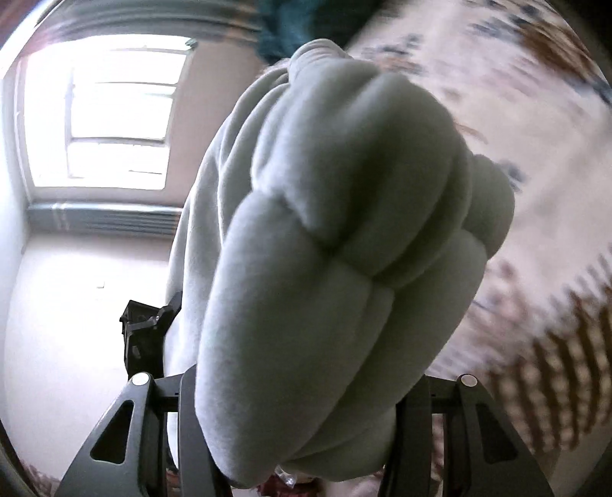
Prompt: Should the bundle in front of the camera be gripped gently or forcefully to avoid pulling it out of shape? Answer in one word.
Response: Gently

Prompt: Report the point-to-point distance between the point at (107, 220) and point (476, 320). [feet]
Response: 8.6

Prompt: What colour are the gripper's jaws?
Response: Black

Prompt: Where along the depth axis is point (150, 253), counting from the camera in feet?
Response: 6.8

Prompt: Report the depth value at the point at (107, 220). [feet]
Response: 5.5

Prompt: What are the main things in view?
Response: A bundle of soft cloth between gripper jaws, a window with curtains, pale walls and a patterned fabric with a fringed-looking edge are in view.

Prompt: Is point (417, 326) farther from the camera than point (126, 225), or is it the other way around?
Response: point (126, 225)

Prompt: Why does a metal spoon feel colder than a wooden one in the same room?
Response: Metal conducts heat away from your hand faster than wood does.

